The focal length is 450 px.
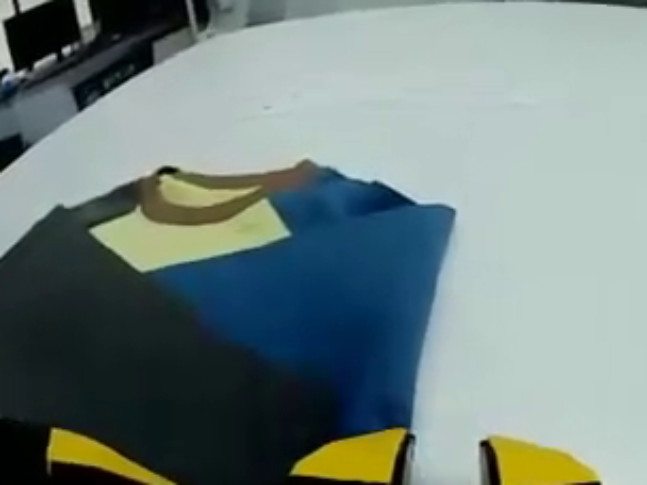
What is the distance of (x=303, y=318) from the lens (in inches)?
7.24

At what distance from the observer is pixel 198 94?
0.550 metres

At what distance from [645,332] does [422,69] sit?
37.6 centimetres

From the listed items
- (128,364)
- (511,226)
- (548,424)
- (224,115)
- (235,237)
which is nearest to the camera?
(548,424)

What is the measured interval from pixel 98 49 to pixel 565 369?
2495mm

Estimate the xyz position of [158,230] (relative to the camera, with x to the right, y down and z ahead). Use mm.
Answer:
(-107, -7, 277)

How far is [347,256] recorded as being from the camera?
0.664 ft

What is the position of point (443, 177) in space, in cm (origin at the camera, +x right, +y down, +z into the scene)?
(7.1, -3.9, 26.0)

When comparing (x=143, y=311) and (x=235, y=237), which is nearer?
(x=143, y=311)

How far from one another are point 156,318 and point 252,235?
0.070 m

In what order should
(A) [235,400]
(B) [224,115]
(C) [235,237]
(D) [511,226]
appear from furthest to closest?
(B) [224,115] > (C) [235,237] > (D) [511,226] > (A) [235,400]

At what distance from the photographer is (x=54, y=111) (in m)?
1.878

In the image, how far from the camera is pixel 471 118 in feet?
1.051

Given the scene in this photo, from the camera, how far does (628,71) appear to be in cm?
35.9

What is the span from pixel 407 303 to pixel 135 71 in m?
2.428

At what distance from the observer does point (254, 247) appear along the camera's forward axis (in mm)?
235

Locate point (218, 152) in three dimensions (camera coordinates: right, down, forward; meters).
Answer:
(-0.091, -0.075, 0.370)

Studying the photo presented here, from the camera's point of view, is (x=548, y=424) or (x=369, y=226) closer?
(x=548, y=424)

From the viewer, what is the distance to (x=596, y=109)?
29.7cm

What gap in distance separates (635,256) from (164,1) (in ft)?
11.237

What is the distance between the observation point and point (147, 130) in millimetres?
480

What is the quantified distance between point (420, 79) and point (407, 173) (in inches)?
7.46
